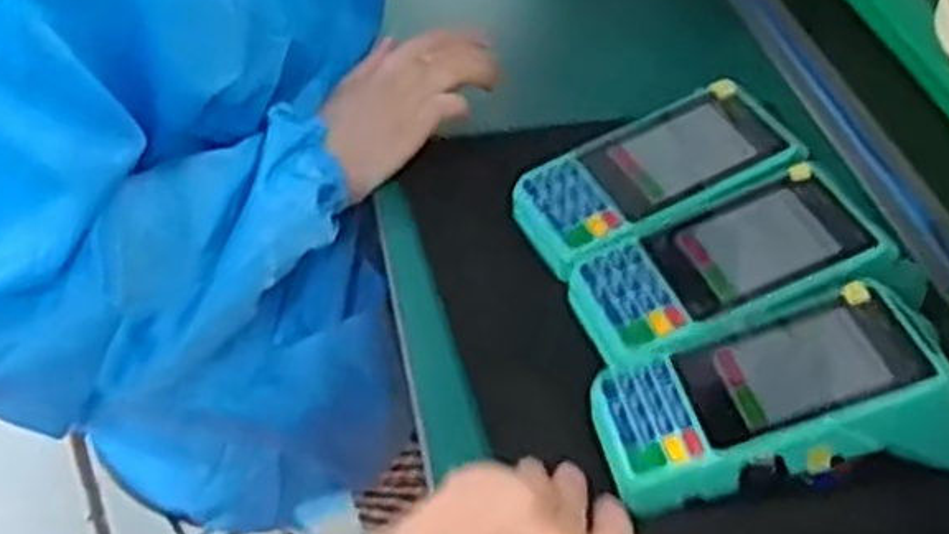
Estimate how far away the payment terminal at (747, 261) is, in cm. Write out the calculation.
Opposite edges: (568, 304), (892, 240)
Real span ≈ 16.4 cm
Span in pixels = √((892 − 568)² + (304 − 240)²) = 330 px
Focal length ≈ 1140 px
Depth = focal length × real span / span in pixels = 1140 × 16.4 / 330 = 56.7 cm
